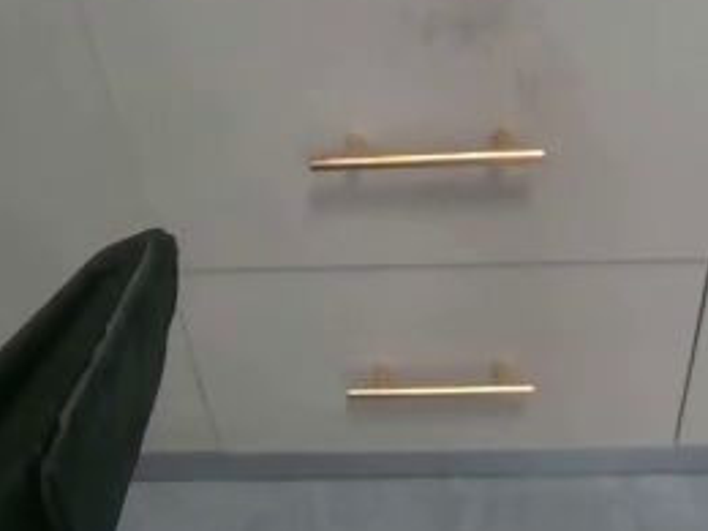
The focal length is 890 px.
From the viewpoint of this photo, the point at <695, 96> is 54.8 centimetres away.
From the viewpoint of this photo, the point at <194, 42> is 55.9 centimetres away.
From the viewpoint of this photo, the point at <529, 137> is 58.6 centimetres away.
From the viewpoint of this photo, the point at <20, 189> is 65.2 centimetres away.
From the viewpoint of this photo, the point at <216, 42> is 55.8 centimetres away.
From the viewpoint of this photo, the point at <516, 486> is 83.2 centimetres away.
